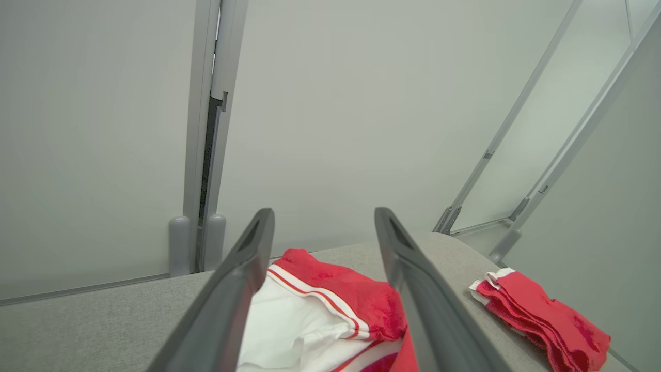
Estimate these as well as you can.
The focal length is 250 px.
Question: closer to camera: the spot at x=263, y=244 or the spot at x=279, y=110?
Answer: spot at x=263, y=244

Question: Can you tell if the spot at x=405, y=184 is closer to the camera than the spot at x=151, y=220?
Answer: no

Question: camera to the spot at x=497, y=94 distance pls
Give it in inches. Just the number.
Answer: 33.1

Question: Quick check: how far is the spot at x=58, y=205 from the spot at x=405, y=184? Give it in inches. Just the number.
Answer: 33.6

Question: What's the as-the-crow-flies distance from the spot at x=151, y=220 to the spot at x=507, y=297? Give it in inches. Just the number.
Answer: 24.8

